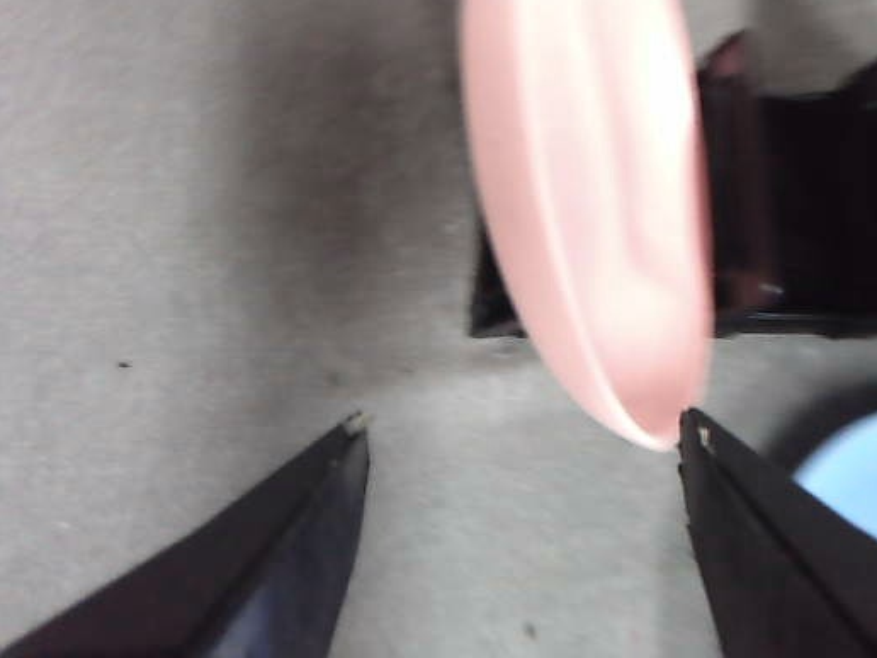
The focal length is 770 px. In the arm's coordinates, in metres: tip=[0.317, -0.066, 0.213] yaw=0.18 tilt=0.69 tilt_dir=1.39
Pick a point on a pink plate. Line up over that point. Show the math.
Pink plate: at (590, 148)
Where the gripper would land: (393, 461)
Error right in the picture: about 0.062 m
Error up in the picture: about 0.113 m
Picture right, in the arm's axes = (cos(yaw), sin(yaw)) = (cos(0.18), sin(0.18)) = (0.984, 0.179)
Picture up, in the arm's axes = (-sin(yaw), cos(yaw)) = (-0.179, 0.984)
Move = error right * picture right + error up * picture up = 0.062 * (0.984, 0.179) + 0.113 * (-0.179, 0.984) = (0.041, 0.122) m
Goal = tip + move = (0.317, -0.066) + (0.041, 0.122) = (0.358, 0.056) m
Length of the move = sqrt(0.041^2 + 0.122^2) = 0.129 m
Already lined up (within 0.02 m)? 0.129 >= 0.02, so no
